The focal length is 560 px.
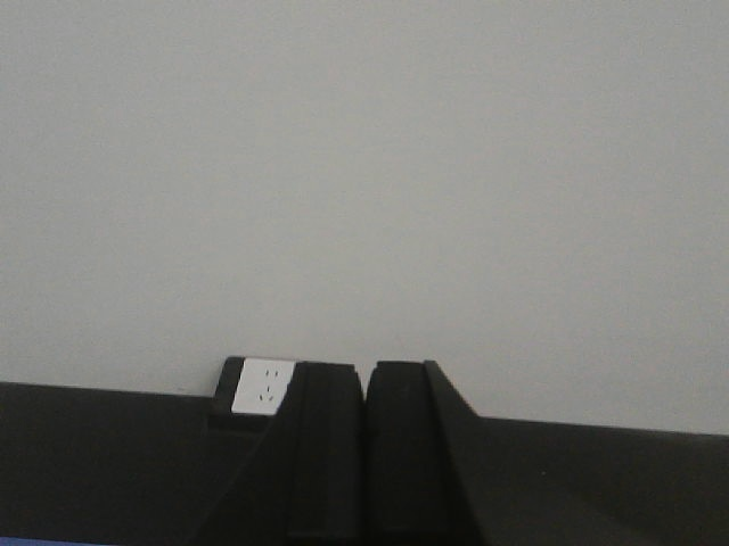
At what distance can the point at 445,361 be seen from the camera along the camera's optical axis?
837mm

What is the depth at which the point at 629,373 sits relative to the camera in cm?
82.3

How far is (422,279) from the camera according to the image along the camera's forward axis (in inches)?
31.87

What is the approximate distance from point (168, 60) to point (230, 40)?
9.1cm

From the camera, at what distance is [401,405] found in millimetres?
101

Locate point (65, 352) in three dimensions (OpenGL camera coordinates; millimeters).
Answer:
(-449, -147, -858)

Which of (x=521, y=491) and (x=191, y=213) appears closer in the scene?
(x=521, y=491)

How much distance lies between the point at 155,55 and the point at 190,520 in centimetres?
58.8

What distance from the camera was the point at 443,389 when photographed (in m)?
0.106

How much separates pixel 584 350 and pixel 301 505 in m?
0.819

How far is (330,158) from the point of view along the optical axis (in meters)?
0.785

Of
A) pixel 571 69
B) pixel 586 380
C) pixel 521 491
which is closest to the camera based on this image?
pixel 521 491

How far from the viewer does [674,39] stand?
0.747 metres

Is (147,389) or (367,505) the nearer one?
(367,505)

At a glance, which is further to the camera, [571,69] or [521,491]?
[571,69]

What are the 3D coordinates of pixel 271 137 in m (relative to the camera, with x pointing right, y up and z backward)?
(-0.127, 0.164, -0.783)

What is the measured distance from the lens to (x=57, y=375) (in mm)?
868

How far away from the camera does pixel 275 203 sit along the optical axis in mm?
799

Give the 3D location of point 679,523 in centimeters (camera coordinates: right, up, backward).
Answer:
(35.0, -29.9, -62.9)

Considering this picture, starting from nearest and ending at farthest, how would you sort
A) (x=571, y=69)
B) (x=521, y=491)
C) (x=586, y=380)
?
(x=521, y=491) < (x=571, y=69) < (x=586, y=380)

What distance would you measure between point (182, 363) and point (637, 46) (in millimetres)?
779

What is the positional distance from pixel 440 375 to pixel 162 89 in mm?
769

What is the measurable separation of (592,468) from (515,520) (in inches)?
29.60
